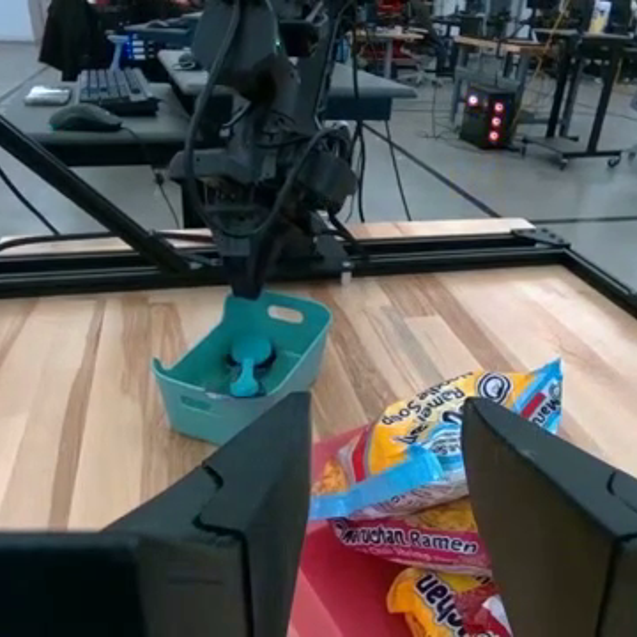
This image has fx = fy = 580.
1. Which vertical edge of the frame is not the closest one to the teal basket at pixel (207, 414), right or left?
right
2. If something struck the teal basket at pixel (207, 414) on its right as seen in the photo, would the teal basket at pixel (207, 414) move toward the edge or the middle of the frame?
the edge
